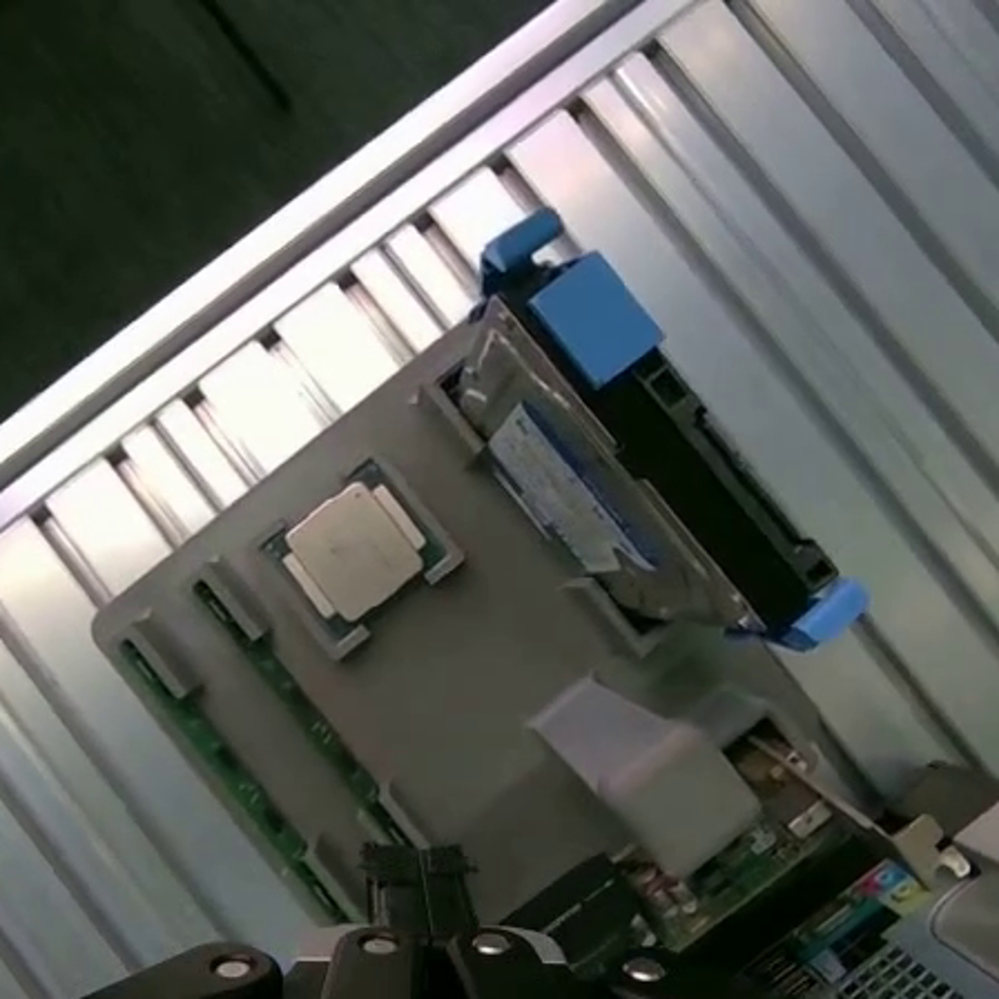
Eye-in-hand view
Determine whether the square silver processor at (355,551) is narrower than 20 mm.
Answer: no
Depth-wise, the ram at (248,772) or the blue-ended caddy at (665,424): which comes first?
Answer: Looking at the ram at (248,772) and the blue-ended caddy at (665,424), what sits nearer the lens is the blue-ended caddy.
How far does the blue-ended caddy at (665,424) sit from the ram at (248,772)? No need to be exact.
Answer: distance from the ram at (248,772) to the blue-ended caddy at (665,424) is roughly 218 mm
